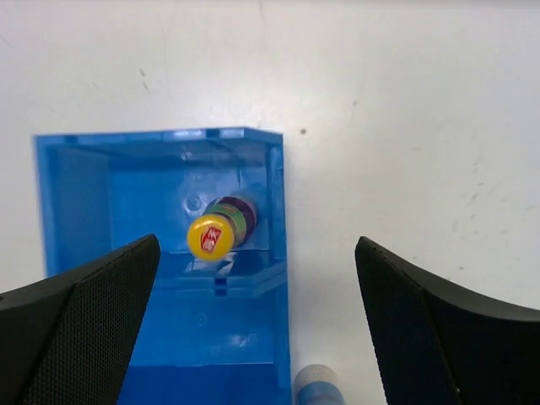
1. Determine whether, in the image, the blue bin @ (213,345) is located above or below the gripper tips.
below
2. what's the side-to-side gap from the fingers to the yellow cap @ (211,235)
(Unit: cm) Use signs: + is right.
-3.5
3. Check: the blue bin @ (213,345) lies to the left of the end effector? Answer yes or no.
yes
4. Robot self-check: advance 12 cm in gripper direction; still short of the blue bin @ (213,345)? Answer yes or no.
no
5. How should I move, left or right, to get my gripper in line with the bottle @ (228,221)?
left
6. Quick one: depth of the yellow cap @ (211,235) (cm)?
23.1
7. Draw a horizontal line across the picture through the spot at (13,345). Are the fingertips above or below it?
above
